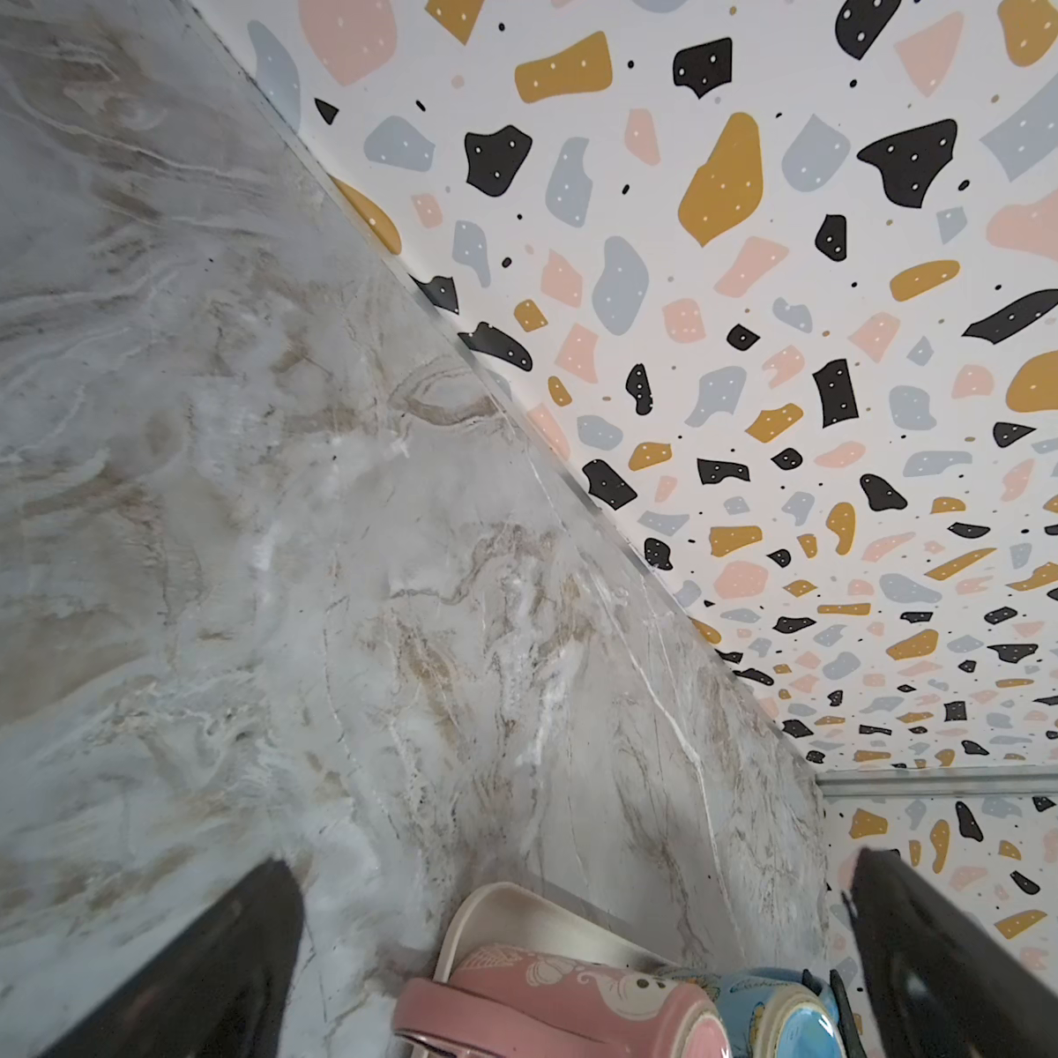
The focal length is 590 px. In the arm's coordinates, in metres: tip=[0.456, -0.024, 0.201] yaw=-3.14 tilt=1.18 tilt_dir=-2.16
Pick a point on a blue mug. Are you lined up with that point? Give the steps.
Blue mug: pixel (781, 1007)
Spot straight below the gripper: (105, 870)
Gap right in the picture ≈ 0.308 m
Gap up in the picture ≈ -0.077 m
Picture right, in the arm's axes = (cos(yaw), sin(yaw)) = (cos(-3.14), sin(-3.14)) = (-1.000, -0.002)
Picture up, in the arm's axes = (-sin(yaw), cos(yaw)) = (0.002, -1.000)
Move = gap right × picture right + gap up × picture up = 0.308 × (-1.000, -0.002) + (-0.077) × (0.002, -1.000) = (-0.308, 0.076) m
Goal = tip + move = (0.456, -0.024) + (-0.308, 0.076) = (0.148, 0.052) m
Length of the move = √((-0.308)² + 0.076²) = 0.317 m
Lined up (within 0.02 m)? 0.317 ≥ 0.02, so no
